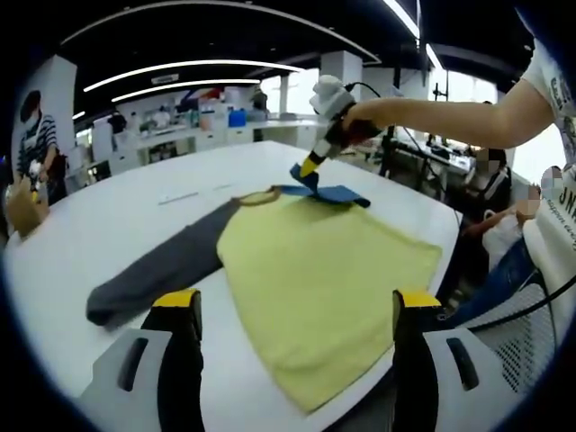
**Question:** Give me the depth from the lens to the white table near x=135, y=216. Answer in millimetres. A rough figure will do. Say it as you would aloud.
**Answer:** Three hundred seventy-two millimetres.

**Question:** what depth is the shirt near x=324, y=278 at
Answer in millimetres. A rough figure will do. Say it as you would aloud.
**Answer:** Two hundred sixty-two millimetres.

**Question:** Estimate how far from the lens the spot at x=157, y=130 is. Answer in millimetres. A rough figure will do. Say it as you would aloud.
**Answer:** Three thousand eight hundred twenty-seven millimetres.

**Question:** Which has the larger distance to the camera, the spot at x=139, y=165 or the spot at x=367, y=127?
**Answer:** The spot at x=139, y=165.

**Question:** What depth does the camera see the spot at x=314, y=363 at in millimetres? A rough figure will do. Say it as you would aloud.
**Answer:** One hundred fifty-three millimetres.

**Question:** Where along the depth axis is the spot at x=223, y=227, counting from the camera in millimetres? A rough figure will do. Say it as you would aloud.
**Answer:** Three hundred fifty-seven millimetres.

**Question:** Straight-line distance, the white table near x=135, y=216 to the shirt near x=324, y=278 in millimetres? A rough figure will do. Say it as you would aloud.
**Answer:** Four hundred eighty-four millimetres.

